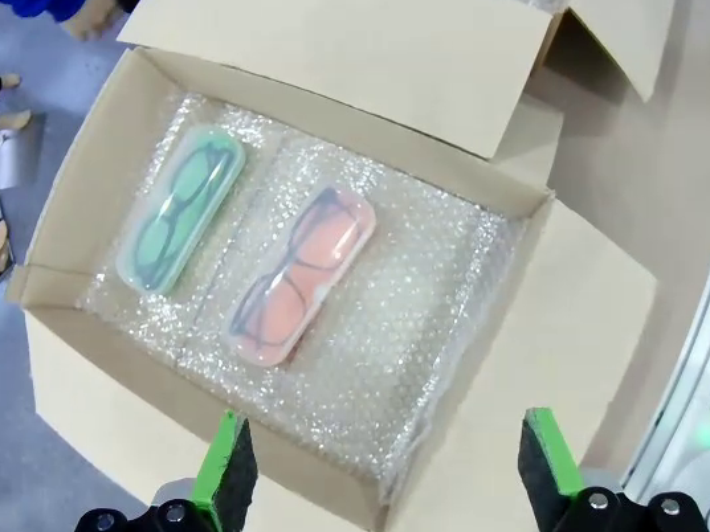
Q: How wide do my fingers need to spread to hold the pink case at (x=302, y=275)? Answer in a sentence.
A: The real-world width of the pink case at (x=302, y=275) is close to 2.1 inches.
Q: What's the biggest dimension of the pink case at (x=302, y=275)? Answer in a sentence.
A: Taking its longest dimension, the pink case at (x=302, y=275) measures about 6.8 inches.
Q: In the actual world, the mint case at (x=183, y=211) is how far from the pink case at (x=302, y=275)? Answer in a sentence.
A: distance from the mint case at (x=183, y=211) to the pink case at (x=302, y=275) is roughly 5.2 inches
Q: How far back from the lens is the pink case at (x=302, y=275)? Answer in a sentence.
A: The pink case at (x=302, y=275) lies at roughly 16.1 inches from the camera.
Q: How much distance separates the camera from the mint case at (x=183, y=211)? Answer in a sentence.
A: Measured from the camera, the mint case at (x=183, y=211) is 16.7 inches away.
